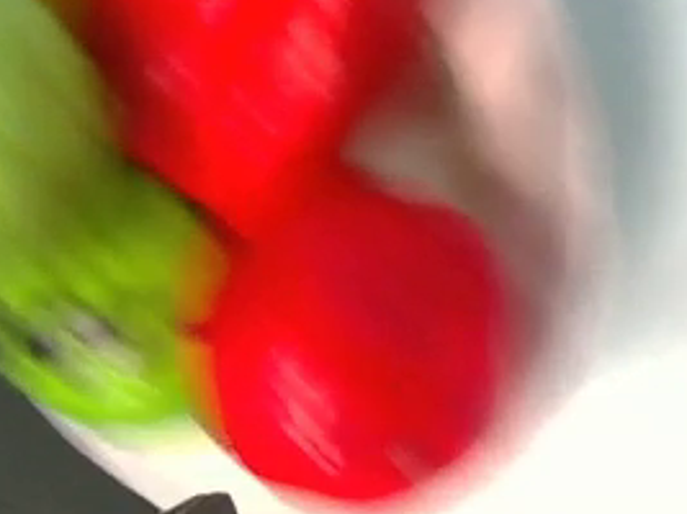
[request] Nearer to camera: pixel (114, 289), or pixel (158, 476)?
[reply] pixel (114, 289)
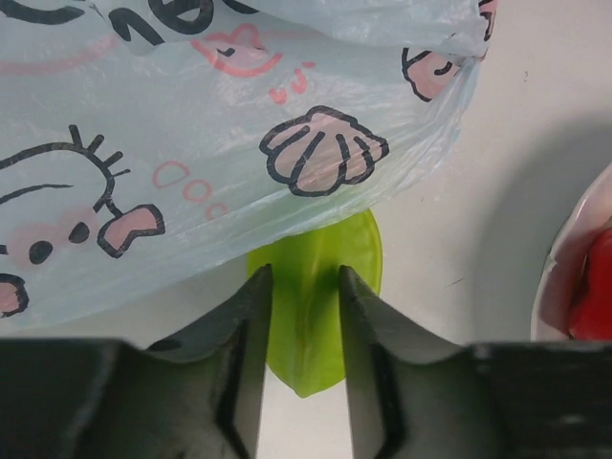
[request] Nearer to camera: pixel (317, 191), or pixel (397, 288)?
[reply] pixel (317, 191)
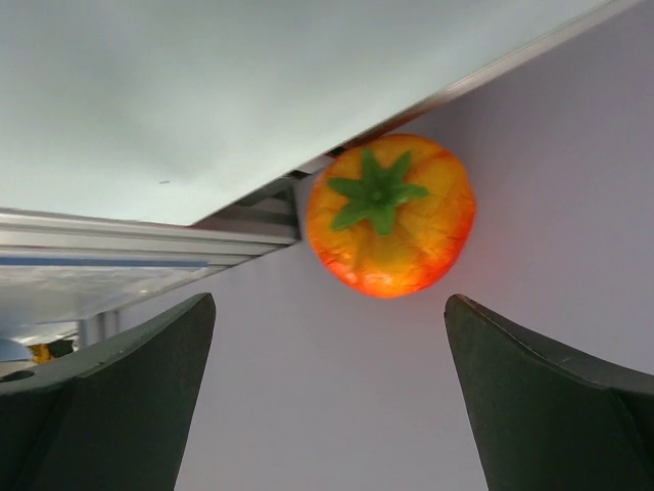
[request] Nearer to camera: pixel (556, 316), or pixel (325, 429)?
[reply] pixel (556, 316)
